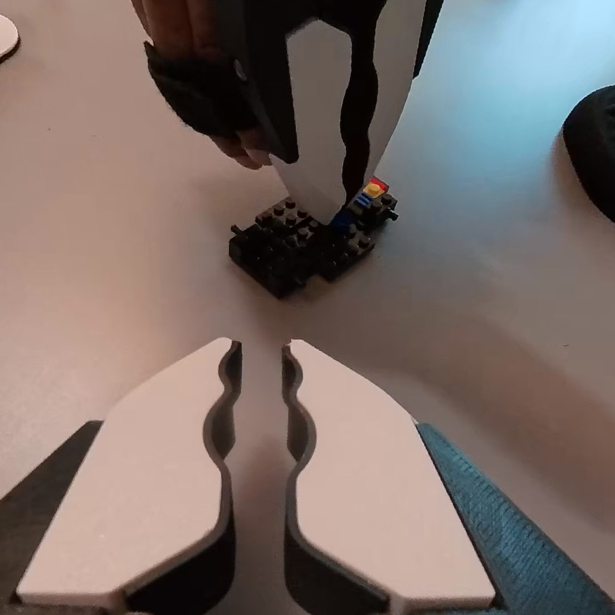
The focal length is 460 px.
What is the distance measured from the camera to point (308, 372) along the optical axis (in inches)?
4.34

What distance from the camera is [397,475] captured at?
8.0 cm

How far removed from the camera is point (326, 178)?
192 mm

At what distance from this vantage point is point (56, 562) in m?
0.058

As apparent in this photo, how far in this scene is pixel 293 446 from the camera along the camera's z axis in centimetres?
10.3

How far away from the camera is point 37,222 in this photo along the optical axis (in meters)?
0.210

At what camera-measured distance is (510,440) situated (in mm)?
180
